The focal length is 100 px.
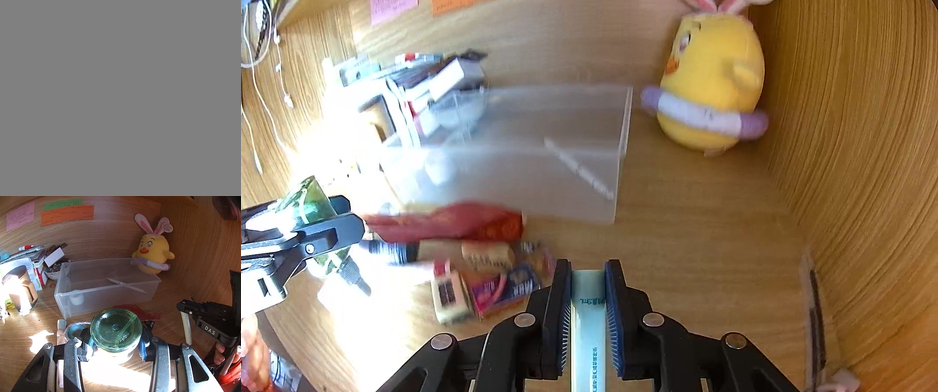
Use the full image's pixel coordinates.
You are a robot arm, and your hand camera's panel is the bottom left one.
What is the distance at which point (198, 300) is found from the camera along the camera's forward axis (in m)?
0.311

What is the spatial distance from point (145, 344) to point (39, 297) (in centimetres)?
33.9

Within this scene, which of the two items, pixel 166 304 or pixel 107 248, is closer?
pixel 166 304

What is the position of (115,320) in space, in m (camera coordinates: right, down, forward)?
(-0.005, 0.025, 0.094)

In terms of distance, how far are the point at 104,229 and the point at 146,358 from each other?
434 millimetres

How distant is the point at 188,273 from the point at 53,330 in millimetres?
481

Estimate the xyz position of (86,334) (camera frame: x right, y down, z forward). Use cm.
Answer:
(-3.1, 3.7, 8.5)

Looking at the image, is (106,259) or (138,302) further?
(106,259)

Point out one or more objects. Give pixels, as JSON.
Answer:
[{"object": "round green glass jar", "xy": [116, 330]}, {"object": "clear plastic bin", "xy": [106, 286]}]

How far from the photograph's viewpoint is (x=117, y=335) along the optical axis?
0.272ft

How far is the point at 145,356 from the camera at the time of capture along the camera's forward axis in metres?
0.066

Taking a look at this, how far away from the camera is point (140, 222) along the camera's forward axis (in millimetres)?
361

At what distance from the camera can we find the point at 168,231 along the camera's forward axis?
34.2 cm

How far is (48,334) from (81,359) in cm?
18.0

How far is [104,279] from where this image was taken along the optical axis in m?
0.359

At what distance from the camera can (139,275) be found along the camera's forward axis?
36.0 cm

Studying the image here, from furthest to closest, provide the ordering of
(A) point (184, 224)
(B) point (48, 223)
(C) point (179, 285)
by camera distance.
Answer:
(C) point (179, 285) > (A) point (184, 224) > (B) point (48, 223)

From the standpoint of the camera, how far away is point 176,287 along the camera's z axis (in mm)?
386
